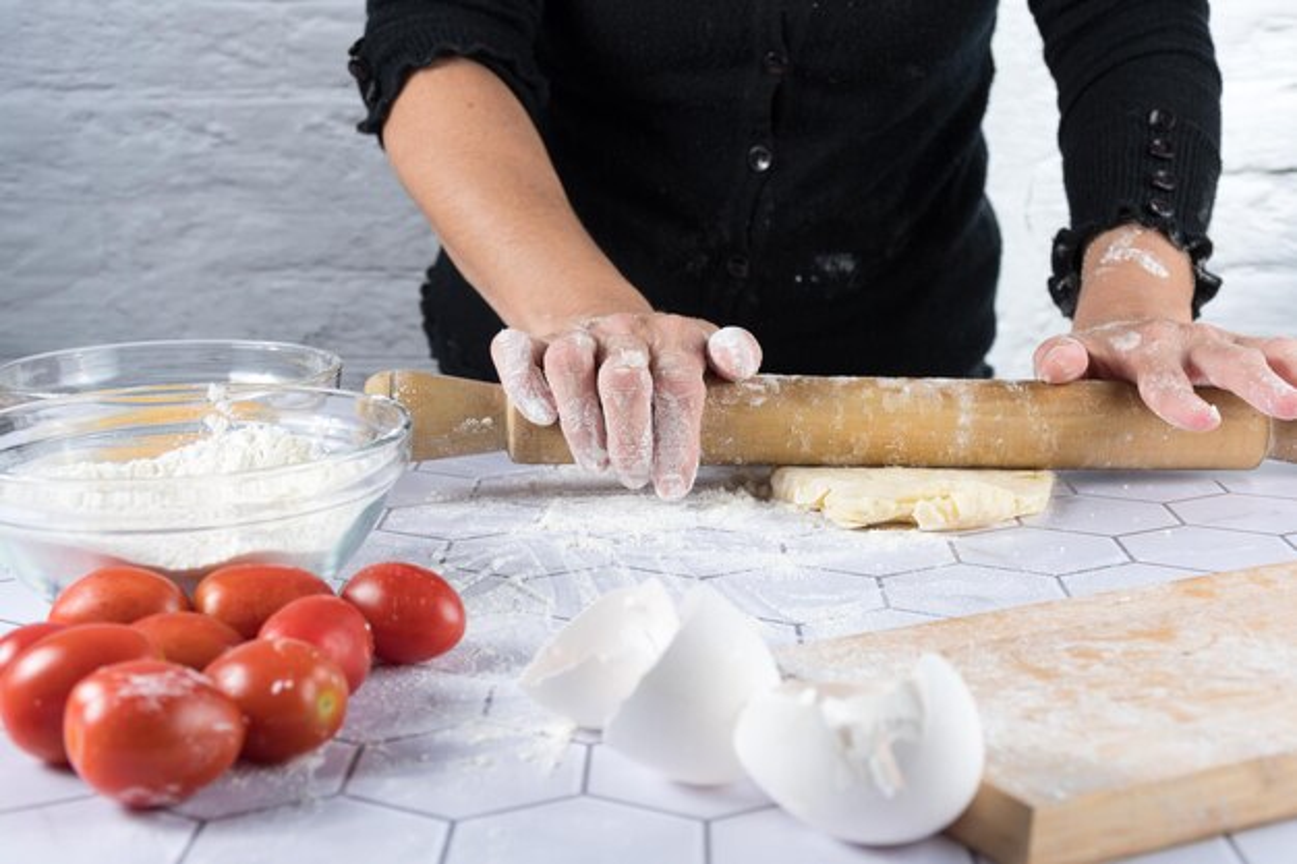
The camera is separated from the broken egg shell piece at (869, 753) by 18.7 inches.
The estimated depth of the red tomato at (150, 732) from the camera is 18.9 inches.
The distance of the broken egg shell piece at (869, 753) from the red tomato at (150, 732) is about 6.1 inches.
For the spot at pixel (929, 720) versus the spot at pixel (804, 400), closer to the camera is the spot at pixel (929, 720).
